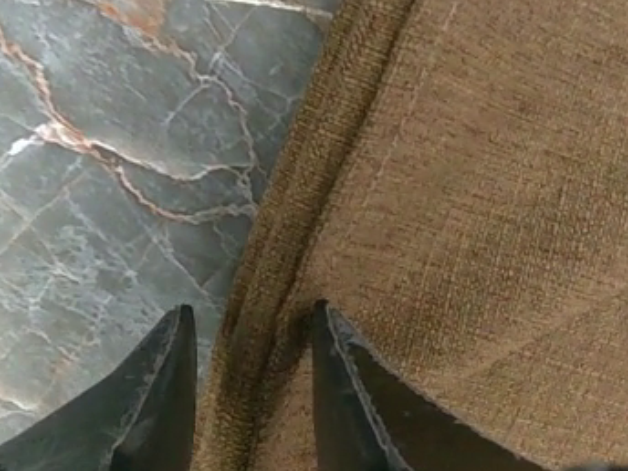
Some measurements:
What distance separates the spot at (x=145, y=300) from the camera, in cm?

16

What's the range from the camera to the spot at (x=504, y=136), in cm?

17

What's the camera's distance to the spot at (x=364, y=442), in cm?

9

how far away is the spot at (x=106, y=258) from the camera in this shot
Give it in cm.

15

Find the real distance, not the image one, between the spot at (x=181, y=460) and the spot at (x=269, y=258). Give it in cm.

5

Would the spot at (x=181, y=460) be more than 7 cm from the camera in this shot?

Yes

